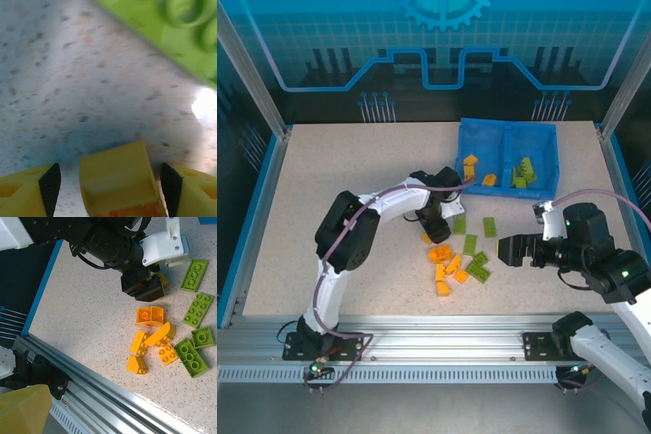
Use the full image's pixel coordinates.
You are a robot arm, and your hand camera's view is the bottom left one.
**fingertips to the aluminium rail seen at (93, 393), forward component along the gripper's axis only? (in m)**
It's 0.246 meters.

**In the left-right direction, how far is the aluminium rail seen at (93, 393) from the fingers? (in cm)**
10.3 centimeters left, more or less.

